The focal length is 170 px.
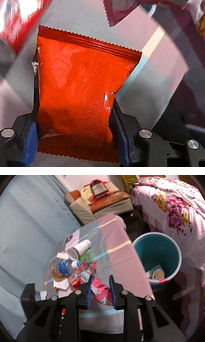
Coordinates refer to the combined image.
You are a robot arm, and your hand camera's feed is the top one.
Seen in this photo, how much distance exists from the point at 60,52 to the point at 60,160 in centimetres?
10.4

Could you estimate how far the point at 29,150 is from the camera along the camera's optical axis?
0.248 ft

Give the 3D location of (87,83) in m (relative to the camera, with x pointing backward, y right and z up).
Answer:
(-0.109, -0.010, 0.000)

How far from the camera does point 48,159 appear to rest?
5.64 inches

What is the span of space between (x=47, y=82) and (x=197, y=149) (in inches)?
3.90

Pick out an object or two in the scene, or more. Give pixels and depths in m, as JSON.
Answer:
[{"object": "red can", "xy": [17, 13], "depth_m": 0.124}, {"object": "orange snack packet", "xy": [80, 85], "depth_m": 0.107}]

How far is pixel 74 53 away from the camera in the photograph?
117 millimetres

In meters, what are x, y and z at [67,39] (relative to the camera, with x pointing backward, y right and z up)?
(-0.119, -0.025, 0.032)

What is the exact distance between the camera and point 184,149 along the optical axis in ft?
0.267

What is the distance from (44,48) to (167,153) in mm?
105

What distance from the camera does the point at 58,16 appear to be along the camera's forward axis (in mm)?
196

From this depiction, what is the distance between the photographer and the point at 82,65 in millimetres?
114

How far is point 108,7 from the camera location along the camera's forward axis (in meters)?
0.143

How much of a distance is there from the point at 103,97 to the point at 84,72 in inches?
0.83

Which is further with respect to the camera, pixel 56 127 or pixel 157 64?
pixel 157 64

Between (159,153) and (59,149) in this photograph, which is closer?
(159,153)

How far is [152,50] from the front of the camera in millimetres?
244

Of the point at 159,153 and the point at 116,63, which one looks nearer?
the point at 159,153
